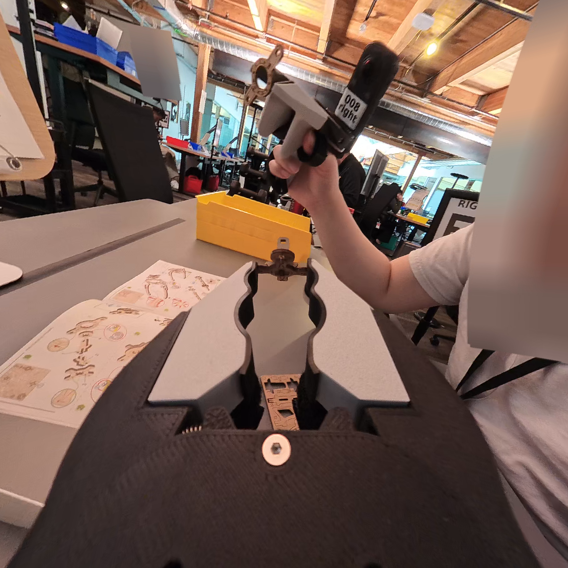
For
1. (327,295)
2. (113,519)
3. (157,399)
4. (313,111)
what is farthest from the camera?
(313,111)

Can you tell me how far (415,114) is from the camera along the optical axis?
16.196ft

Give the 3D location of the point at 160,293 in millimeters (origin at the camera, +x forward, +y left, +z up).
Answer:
(351, 182, -15)

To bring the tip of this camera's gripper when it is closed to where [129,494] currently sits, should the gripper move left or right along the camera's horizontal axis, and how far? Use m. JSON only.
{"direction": "left", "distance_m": 0.028}

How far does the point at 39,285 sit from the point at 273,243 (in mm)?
407

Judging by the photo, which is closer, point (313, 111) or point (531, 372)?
point (313, 111)

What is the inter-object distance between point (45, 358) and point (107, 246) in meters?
0.28

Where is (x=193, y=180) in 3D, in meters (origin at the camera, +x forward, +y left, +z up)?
(4.286, 1.626, 1.870)

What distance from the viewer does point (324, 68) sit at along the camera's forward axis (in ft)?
15.56

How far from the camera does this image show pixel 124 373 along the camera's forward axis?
0.232 feet

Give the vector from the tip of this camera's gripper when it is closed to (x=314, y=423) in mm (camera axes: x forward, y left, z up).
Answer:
(77, -30, -149)

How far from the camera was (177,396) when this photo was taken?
0.06 meters

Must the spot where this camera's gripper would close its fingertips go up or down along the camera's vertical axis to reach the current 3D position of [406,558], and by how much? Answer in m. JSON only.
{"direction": "down", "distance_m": 0.058}

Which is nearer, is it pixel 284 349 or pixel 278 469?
pixel 278 469

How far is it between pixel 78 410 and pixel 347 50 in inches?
256.93

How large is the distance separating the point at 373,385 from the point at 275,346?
0.27 m

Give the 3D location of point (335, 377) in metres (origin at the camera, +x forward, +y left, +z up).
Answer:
(0.068, -0.015, -0.027)

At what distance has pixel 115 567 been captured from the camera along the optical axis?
0.121 feet

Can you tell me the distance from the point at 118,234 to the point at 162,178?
782mm

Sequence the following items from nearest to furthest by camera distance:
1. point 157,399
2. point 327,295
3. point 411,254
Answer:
point 157,399 → point 327,295 → point 411,254

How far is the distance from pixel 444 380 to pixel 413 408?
0.050 feet

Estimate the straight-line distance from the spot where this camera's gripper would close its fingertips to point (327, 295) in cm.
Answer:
5.7

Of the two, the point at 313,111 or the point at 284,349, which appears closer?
the point at 313,111

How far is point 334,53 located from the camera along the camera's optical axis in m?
4.65

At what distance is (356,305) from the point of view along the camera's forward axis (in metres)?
0.10

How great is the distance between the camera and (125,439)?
2.20 inches

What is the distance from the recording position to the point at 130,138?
88.4cm
